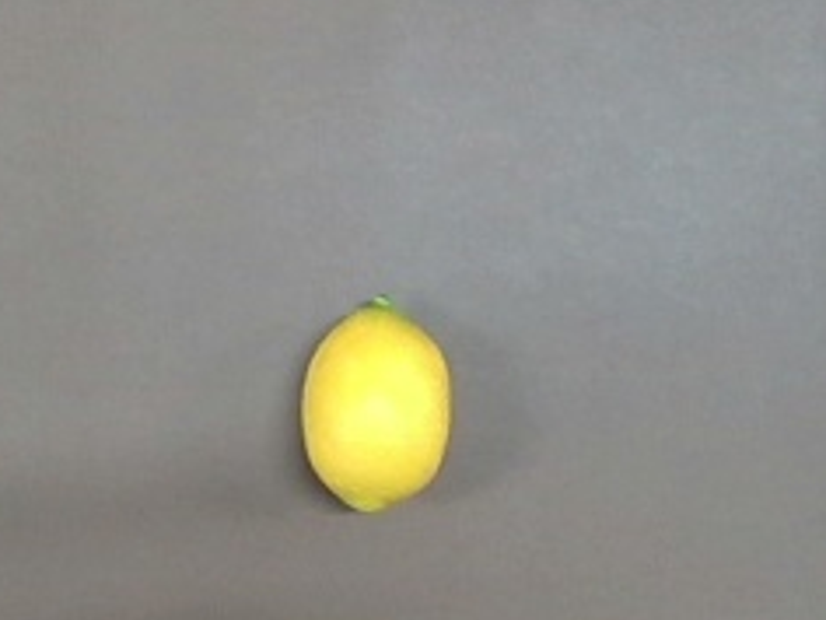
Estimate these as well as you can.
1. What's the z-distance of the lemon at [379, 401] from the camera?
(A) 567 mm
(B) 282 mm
A
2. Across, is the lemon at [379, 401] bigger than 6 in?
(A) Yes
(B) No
B
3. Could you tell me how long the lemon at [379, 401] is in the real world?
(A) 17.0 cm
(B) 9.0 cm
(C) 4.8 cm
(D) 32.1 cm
B
